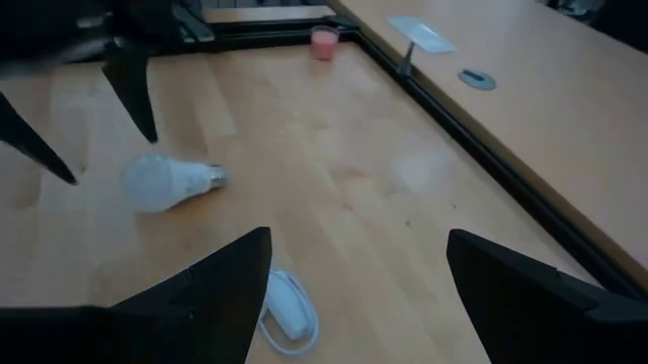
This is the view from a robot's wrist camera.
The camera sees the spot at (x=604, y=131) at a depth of 56.8 cm.
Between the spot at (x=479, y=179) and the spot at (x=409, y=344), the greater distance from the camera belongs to the spot at (x=479, y=179).
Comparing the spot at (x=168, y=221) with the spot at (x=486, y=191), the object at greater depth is the spot at (x=486, y=191).
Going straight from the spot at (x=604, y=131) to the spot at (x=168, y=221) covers 69.7 cm.
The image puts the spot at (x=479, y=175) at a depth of 44.4 cm.
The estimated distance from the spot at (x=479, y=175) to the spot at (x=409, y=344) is 25.8 cm.
